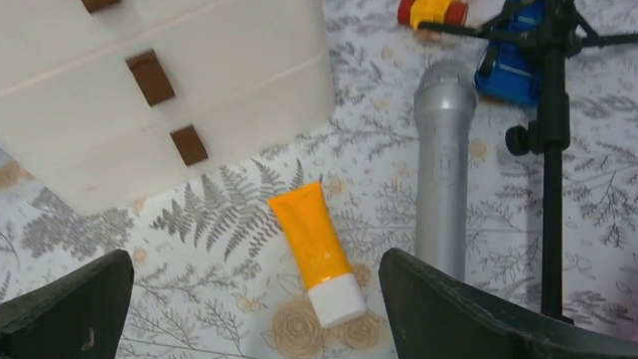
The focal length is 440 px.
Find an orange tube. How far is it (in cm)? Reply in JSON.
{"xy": [312, 245], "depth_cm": 32.1}
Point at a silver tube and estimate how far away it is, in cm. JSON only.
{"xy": [442, 160], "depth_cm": 31.2}
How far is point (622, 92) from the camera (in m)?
0.345
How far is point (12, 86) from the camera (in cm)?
28.4
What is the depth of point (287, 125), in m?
0.385
